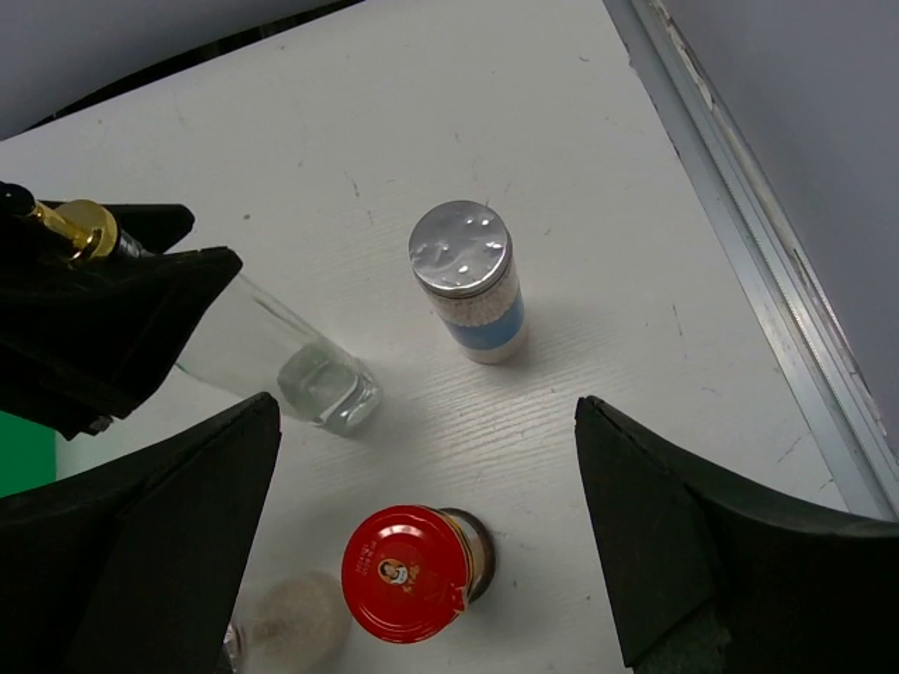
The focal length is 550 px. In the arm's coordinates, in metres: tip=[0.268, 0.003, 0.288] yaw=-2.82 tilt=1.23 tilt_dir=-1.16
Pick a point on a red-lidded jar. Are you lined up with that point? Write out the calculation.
Red-lidded jar: at (419, 562)
Where the gripper would land, going straight down: (523, 487)
Gap right in the image ≈ -0.040 m
Gap up in the image ≈ -0.047 m
Image right, in the arm's axes = (cos(yaw), sin(yaw)) = (cos(-2.82), sin(-2.82)) = (-0.949, -0.316)
Image up, in the arm's axes = (-sin(yaw), cos(yaw)) = (0.316, -0.949)
Move = gap right · image right + gap up · image up = -0.040 · (-0.949, -0.316) + (-0.047) · (0.316, -0.949) = (0.023, 0.057) m
Goal = tip + move = (0.268, 0.003) + (0.023, 0.057) = (0.291, 0.060) m
Distance to move = √(0.023² + 0.057²) = 0.061 m
Lined up (within 0.02 m)? 0.061 ≥ 0.02, so no
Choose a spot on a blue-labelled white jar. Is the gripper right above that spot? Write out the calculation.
Blue-labelled white jar: at (460, 245)
Where the gripper would land, going straight down: (523, 487)
Gap right in the image ≈ -0.016 m
Gap up in the image ≈ 0.118 m
Image right, in the arm's axes = (cos(yaw), sin(yaw)) = (cos(-2.82), sin(-2.82)) = (-0.949, -0.316)
Image up, in the arm's axes = (-sin(yaw), cos(yaw)) = (0.316, -0.949)
Move = gap right · image right + gap up · image up = -0.016 · (-0.949, -0.316) + 0.118 · (0.316, -0.949) = (0.052, -0.107) m
Goal = tip + move = (0.268, 0.003) + (0.052, -0.107) = (0.320, -0.104) m
Distance to move = √(0.052² + (-0.107)²) = 0.119 m
Lined up (within 0.02 m)? 0.119 ≥ 0.02, so no
